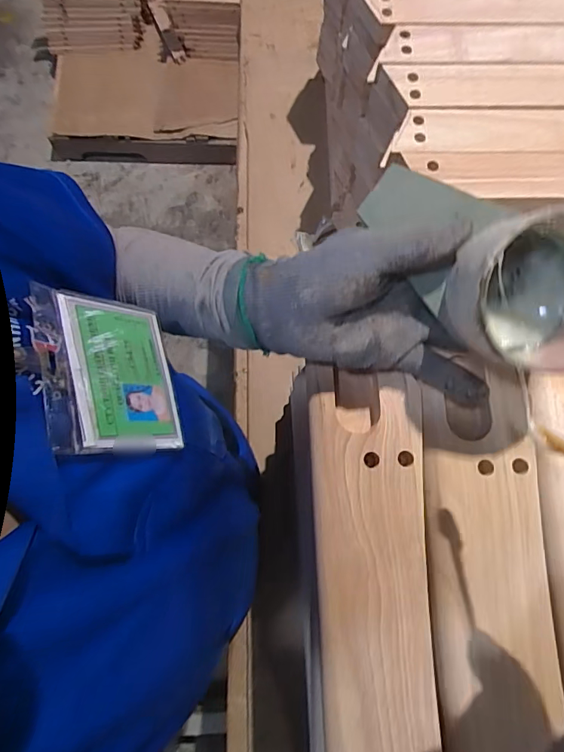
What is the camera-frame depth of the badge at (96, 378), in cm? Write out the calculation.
Edge pixels: (82, 295), (82, 455)
Real span parallel to the image plane ~ 9.4 cm
Span in the image = 455 - 295 = 160 px
Focal length ~ 450 px
Distance from the camera = focal length * real span / span in the image = 450 * 9.4 / 160 = 26.4 cm
